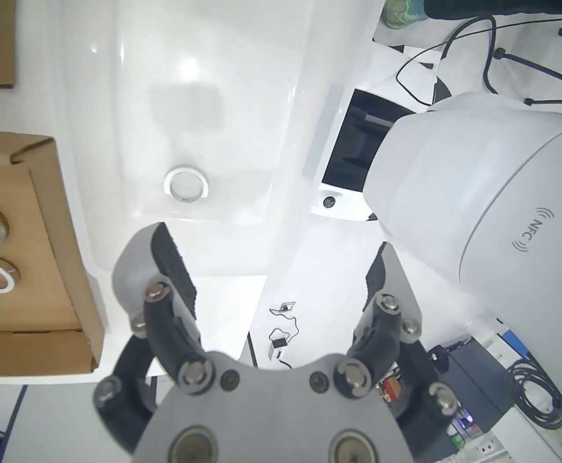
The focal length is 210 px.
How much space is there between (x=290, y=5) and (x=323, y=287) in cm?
169.4

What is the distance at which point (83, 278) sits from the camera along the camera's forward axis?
0.864 ft

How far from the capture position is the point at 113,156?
212mm

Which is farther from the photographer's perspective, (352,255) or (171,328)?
(352,255)

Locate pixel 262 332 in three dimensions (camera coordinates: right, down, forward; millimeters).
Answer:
(-97, 858, 1816)

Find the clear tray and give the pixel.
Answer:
(290, 132)

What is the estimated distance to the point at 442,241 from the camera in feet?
0.725

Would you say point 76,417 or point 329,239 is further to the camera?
point 329,239

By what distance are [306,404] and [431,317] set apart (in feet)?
12.142

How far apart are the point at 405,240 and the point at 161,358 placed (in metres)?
0.294

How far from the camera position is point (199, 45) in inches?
7.31

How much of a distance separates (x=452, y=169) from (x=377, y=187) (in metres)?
0.107

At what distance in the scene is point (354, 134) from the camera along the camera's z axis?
680 mm

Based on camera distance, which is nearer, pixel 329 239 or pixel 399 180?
pixel 399 180

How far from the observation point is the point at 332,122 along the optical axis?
24.8cm

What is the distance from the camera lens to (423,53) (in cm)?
91.1

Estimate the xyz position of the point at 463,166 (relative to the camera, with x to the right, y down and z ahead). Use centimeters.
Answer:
(18.8, -6.7, 19.7)

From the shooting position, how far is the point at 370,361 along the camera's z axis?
0.065 metres
